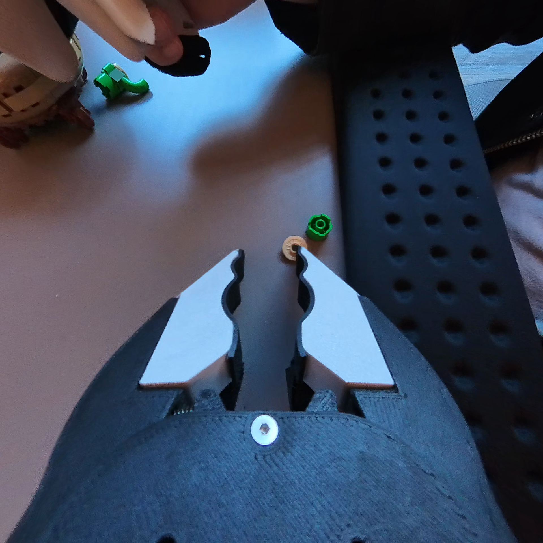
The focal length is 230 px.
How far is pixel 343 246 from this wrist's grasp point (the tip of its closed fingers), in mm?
52

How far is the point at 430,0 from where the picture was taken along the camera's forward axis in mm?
165

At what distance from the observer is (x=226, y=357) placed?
0.07 meters

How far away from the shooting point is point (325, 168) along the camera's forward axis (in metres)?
0.18

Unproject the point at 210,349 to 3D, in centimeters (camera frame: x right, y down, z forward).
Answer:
(-1.9, 2.5, 7.3)

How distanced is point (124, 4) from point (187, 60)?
75 mm

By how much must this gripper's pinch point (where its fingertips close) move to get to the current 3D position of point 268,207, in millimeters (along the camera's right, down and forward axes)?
(-2, -33, 16)

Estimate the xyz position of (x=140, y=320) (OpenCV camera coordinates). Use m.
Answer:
(-0.084, 0.031, 0.145)

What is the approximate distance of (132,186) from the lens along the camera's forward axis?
0.573 feet

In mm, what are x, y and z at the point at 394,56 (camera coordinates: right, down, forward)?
(100, -174, 184)

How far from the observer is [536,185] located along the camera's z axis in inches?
7.38

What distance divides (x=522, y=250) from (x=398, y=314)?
154 millimetres

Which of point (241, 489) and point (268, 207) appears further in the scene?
point (268, 207)

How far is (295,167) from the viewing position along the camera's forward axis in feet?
0.59

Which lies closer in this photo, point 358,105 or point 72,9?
point 72,9

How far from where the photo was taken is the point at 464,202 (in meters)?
0.15

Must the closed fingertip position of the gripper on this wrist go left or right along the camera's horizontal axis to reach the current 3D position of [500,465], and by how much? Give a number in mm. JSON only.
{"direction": "right", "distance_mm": 106}

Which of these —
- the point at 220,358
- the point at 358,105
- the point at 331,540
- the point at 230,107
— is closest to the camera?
the point at 331,540

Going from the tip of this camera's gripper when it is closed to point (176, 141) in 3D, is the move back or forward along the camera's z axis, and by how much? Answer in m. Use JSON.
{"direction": "forward", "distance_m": 0.034}

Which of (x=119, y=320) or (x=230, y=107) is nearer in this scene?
(x=119, y=320)

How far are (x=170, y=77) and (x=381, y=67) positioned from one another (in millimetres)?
183

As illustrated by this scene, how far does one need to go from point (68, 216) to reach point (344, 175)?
0.668 feet

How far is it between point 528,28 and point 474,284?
0.796 ft

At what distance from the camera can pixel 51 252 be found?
0.521ft

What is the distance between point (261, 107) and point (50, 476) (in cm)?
24.2

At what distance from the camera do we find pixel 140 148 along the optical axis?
0.609 ft

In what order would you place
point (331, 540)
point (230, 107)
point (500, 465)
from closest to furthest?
point (331, 540), point (500, 465), point (230, 107)
